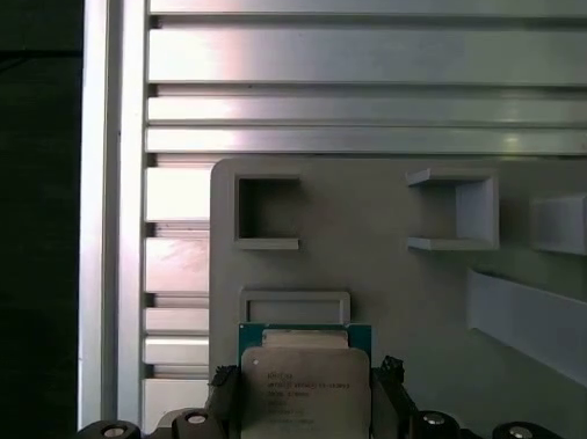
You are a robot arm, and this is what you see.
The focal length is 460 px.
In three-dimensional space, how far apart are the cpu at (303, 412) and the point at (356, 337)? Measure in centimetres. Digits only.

3.2

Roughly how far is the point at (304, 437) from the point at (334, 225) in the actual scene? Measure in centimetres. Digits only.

12.3

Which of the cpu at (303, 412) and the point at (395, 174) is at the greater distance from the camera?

point at (395, 174)

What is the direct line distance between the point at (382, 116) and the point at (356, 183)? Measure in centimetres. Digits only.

4.2

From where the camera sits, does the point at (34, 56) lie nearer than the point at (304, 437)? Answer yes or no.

no

